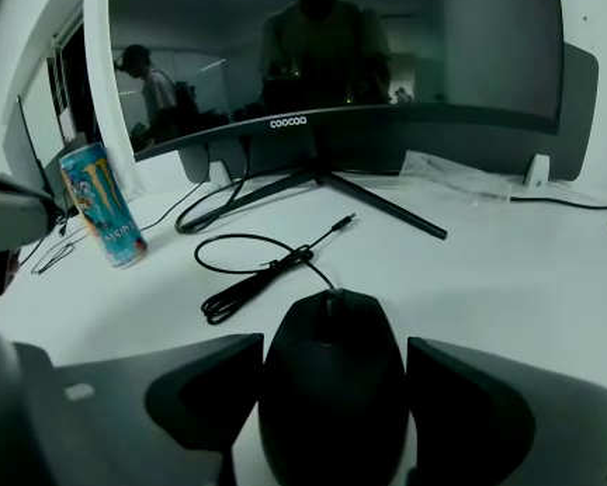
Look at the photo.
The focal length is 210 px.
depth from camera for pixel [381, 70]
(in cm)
Around 15.7 cm.
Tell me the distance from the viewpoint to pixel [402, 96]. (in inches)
About 6.5 in from the camera.
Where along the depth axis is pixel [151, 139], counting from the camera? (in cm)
Pixel [151, 139] sits about 28.6 cm away.
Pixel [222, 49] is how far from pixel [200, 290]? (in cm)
They're about 25.7 cm apart.
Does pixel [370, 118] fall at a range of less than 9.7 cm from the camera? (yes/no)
no
